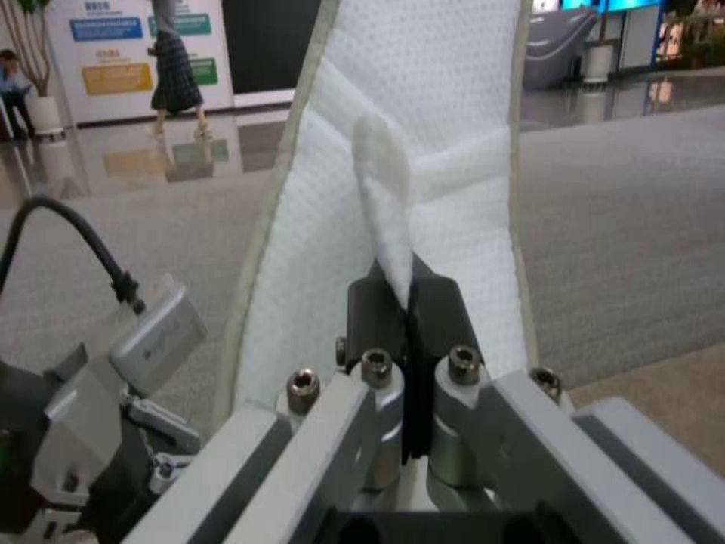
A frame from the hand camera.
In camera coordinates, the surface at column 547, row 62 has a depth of 4.12 metres.
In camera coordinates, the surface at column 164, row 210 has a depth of 1.80 metres.
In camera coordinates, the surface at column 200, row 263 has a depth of 1.29 metres.
